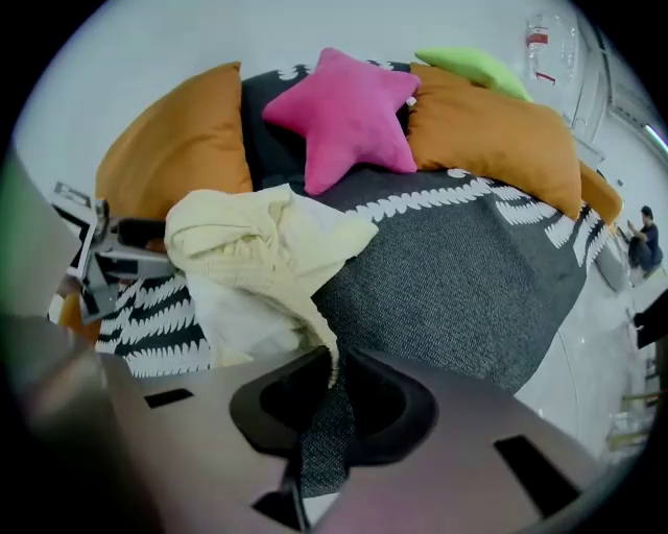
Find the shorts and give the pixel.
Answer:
(262,256)

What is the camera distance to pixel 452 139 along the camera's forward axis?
9.40 inches

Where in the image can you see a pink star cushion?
[350, 110]

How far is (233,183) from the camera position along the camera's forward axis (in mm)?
266
